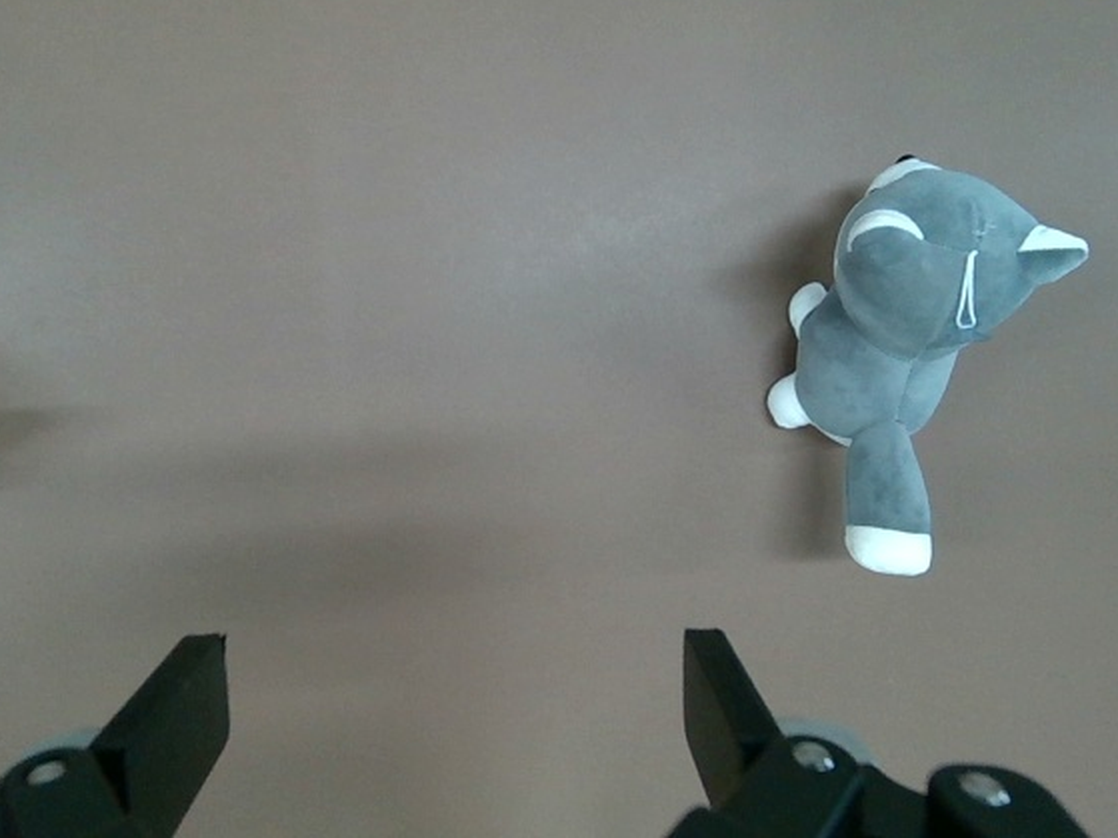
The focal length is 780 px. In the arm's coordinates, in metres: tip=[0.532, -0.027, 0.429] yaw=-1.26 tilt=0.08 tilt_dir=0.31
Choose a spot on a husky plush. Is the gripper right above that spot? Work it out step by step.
Husky plush: pixel (903, 349)
Going straight down, the gripper lands at: (488, 415)
Gap right in the image ≈ 0.266 m
Gap up in the image ≈ 0.050 m
Image right, in the arm's axes = (cos(yaw), sin(yaw)) = (cos(-1.26), sin(-1.26)) = (0.306, -0.952)
Image up, in the arm's axes = (-sin(yaw), cos(yaw)) = (0.952, 0.306)
Move = gap right × image right + gap up × image up = 0.266 × (0.306, -0.952) + 0.050 × (0.952, 0.306) = (0.129, -0.238) m
New position = tip + move = (0.532, -0.027) + (0.129, -0.238) = (0.661, -0.265) m
Distance to move = √(0.129² + (-0.238)²) = 0.271 m
Lined up (within 0.02 m)? 0.271 ≥ 0.02, so no
